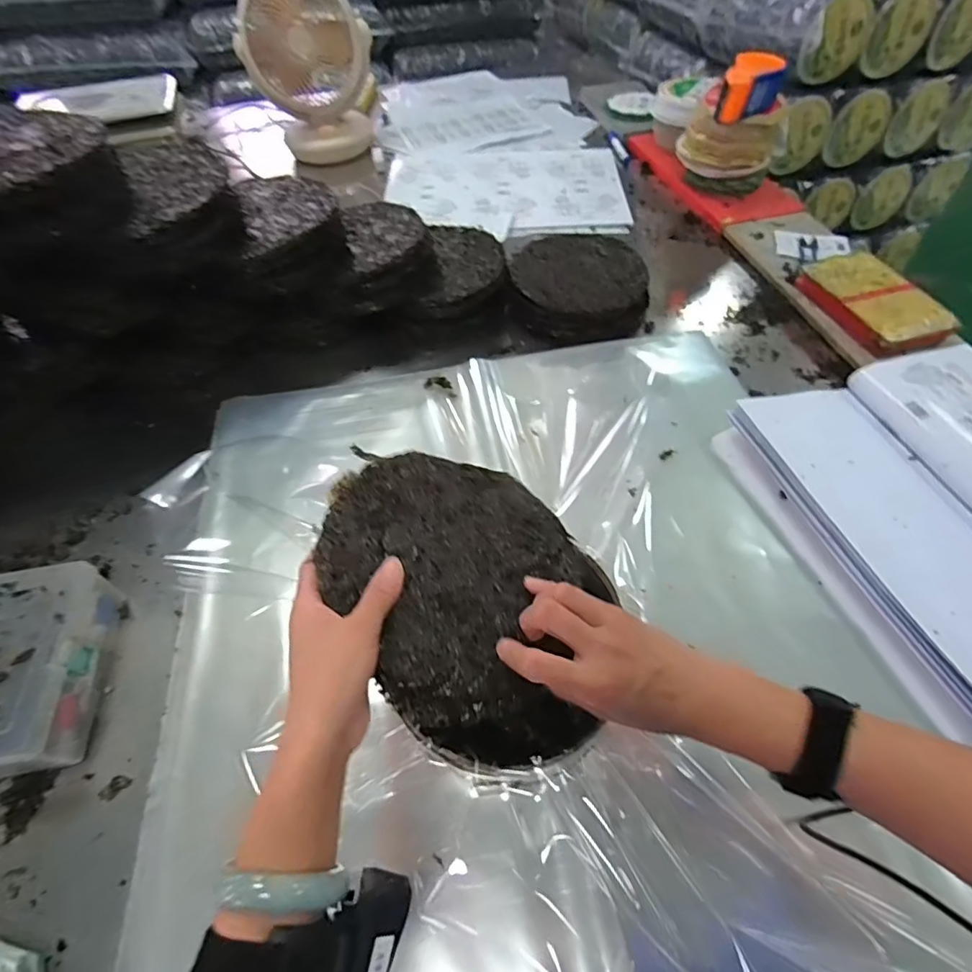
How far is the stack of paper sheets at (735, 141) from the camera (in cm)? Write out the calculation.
Edge pixels: (677, 139), (784, 139)
True size ≈ 19.4 cm
Size in pixels = 784 − 677 = 107 px
Focal length ≈ 520 px
Depth = focal length × true size ÷ size in pixels = 520 × 19.4 ÷ 107 = 94.3 cm
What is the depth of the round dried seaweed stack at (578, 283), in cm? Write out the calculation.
Edge pixels: (511, 287), (649, 287)
True size ≈ 21.6 cm
Size in pixels = 649 − 511 = 138 px
Depth = focal length × true size ÷ size in pixels = 520 × 21.6 ÷ 138 = 81.4 cm
